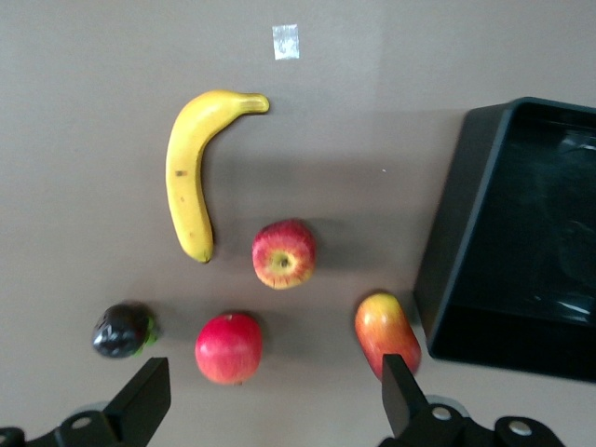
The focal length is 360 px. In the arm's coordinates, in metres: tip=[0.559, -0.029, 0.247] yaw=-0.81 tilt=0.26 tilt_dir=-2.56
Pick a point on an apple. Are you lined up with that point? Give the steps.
Apple: pixel (284, 246)
Going straight down, the gripper lands at: (301, 207)
Offset right in the picture ≈ -0.016 m
Offset up in the picture ≈ -0.024 m
Picture right, in the arm's axes = (cos(yaw), sin(yaw)) = (cos(-0.81), sin(-0.81)) = (0.689, -0.724)
Picture up, in the arm's axes = (-sin(yaw), cos(yaw)) = (0.724, 0.689)
Move = offset right × picture right + offset up × picture up = -0.016 × (0.689, -0.724) + (-0.024) × (0.724, 0.689) = (-0.028, -0.005) m
New position = tip + move = (0.559, -0.029) + (-0.028, -0.005) = (0.531, -0.034) m
Length of the move = √((-0.028)² + (-0.005)²) = 0.028 m
Lined up (within 0.02 m)? 0.028 ≥ 0.02, so no
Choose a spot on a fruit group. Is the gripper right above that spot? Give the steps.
Fruit group: pixel (382, 325)
Going straight down, the gripper lands at: (301, 207)
Offset right in the picture ≈ 0.087 m
Offset up in the picture ≈ -0.120 m
Picture right, in the arm's axes = (cos(yaw), sin(yaw)) = (cos(-0.81), sin(-0.81)) = (0.689, -0.724)
Picture up, in the arm's axes = (-sin(yaw), cos(yaw)) = (0.724, 0.689)
Move = offset right × picture right + offset up × picture up = 0.087 × (0.689, -0.724) + (-0.120) × (0.724, 0.689) = (-0.027, -0.146) m
New position = tip + move = (0.559, -0.029) + (-0.027, -0.146) = (0.532, -0.175) m
Length of the move = √((-0.027)² + (-0.146)²) = 0.148 m
Lined up (within 0.02 m)? 0.148 ≥ 0.02, so no
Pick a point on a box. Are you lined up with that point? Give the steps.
Box: pixel (506, 286)
Going straight down, the gripper lands at: (301, 207)
Offset right in the picture ≈ 0.240 m
Offset up in the picture ≈ -0.100 m
Picture right, in the arm's axes = (cos(yaw), sin(yaw)) = (cos(-0.81), sin(-0.81)) = (0.689, -0.724)
Picture up, in the arm's axes = (-sin(yaw), cos(yaw)) = (0.724, 0.689)
Move = offset right × picture right + offset up × picture up = 0.240 × (0.689, -0.724) + (-0.100) × (0.724, 0.689) = (0.093, -0.243) m
New position = tip + move = (0.559, -0.029) + (0.093, -0.243) = (0.652, -0.272) m
Length of the move = √(0.093² + (-0.243)²) = 0.260 m
Lined up (within 0.02 m)? 0.260 ≥ 0.02, so no
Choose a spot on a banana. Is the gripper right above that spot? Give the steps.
Banana: pixel (211, 111)
Going straight down, the gripper lands at: (301, 207)
Offset right in the picture ≈ -0.082 m
Offset up in the picture ≈ 0.104 m
Picture right, in the arm's axes = (cos(yaw), sin(yaw)) = (cos(-0.81), sin(-0.81)) = (0.689, -0.724)
Picture up, in the arm's axes = (-sin(yaw), cos(yaw)) = (0.724, 0.689)
Move = offset right × picture right + offset up × picture up = -0.082 × (0.689, -0.724) + 0.104 × (0.724, 0.689) = (0.019, 0.131) m
New position = tip + move = (0.559, -0.029) + (0.019, 0.131) = (0.578, 0.102) m
Length of the move = √(0.019² + 0.131²) = 0.132 m
Lined up (within 0.02 m)? 0.132 ≥ 0.02, so no
